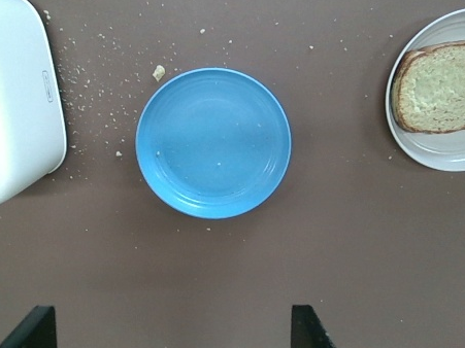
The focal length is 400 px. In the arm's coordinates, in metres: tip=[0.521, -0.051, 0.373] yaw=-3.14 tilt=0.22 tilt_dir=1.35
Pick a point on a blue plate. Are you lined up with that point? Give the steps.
Blue plate: pixel (213, 133)
Where the gripper would land: (206, 125)
Error right in the picture ≈ 0.009 m
Error up in the picture ≈ -0.011 m
Picture right, in the arm's axes = (cos(yaw), sin(yaw)) = (cos(-3.14), sin(-3.14)) = (-1.000, -0.002)
Picture up, in the arm's axes = (-sin(yaw), cos(yaw)) = (0.002, -1.000)
Move = error right · picture right + error up · picture up = 0.009 · (-1.000, -0.002) + (-0.011) · (0.002, -1.000) = (-0.009, 0.011) m
Goal = tip + move = (0.521, -0.051) + (-0.009, 0.011) = (0.512, -0.040) m
Length of the move = √((-0.009)² + 0.011²) = 0.014 m
Lined up (within 0.02 m)? 0.014 < 0.02, so yes
